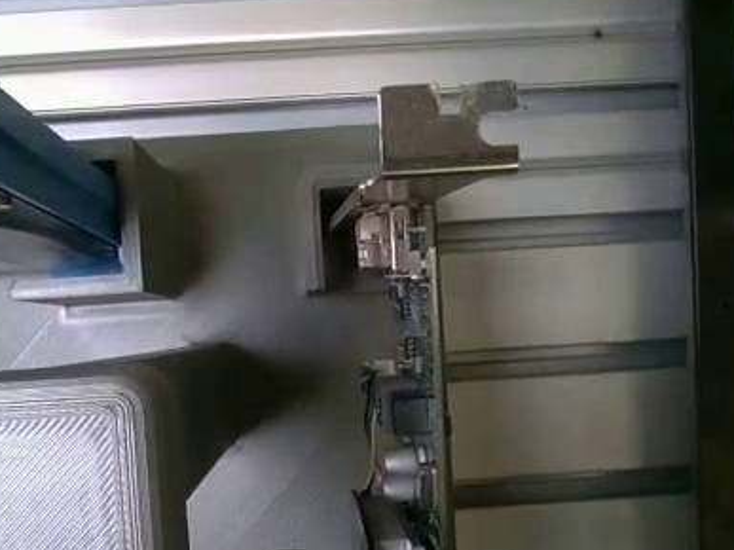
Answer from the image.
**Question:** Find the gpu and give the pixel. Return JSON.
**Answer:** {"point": [410, 433]}

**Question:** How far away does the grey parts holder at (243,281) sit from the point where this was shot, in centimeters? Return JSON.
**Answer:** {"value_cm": 22.1}

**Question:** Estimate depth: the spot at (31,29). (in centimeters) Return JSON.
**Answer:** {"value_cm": 22.9}

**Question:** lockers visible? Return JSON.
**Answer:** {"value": false}

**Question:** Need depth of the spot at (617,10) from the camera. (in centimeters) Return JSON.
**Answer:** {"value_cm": 23.8}

